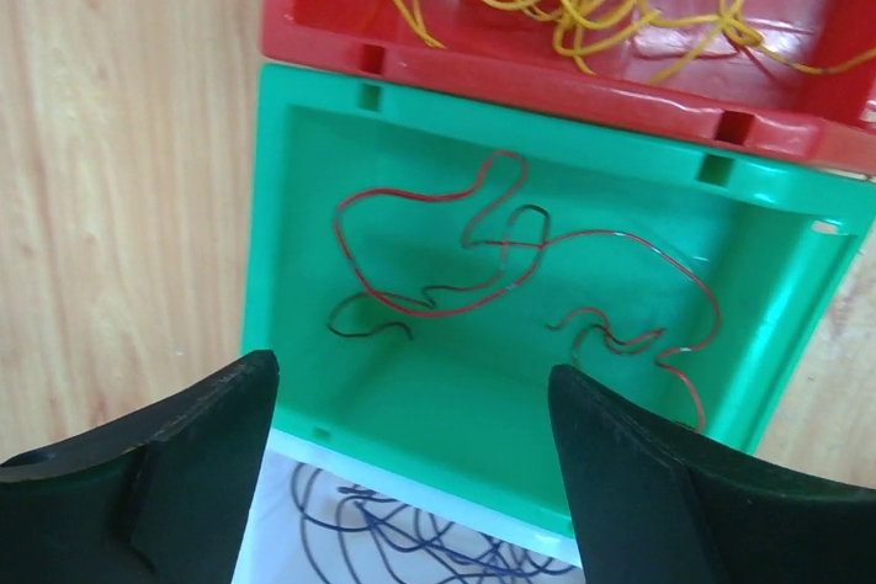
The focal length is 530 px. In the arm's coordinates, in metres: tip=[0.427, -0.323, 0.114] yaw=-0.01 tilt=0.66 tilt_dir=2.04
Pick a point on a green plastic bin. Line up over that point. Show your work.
Green plastic bin: at (428, 405)
Spot straight below the gripper: (484, 286)
Gap right in the picture ≈ -0.010 m
Gap up in the picture ≈ -0.037 m
Picture right, in the arm's axes = (cos(yaw), sin(yaw)) = (cos(-0.01), sin(-0.01)) = (1.000, -0.010)
Picture up, in the arm's axes = (-sin(yaw), cos(yaw)) = (0.010, 1.000)
Move = gap right × picture right + gap up × picture up = -0.010 × (1.000, -0.010) + (-0.037) × (0.010, 1.000) = (-0.010, -0.037) m
Goal = tip + move = (0.427, -0.323) + (-0.010, -0.037) = (0.417, -0.360) m
Distance to move = √((-0.010)² + (-0.037)²) = 0.038 m
Lined up already (within 0.02 m)? 0.038 ≥ 0.02, so no
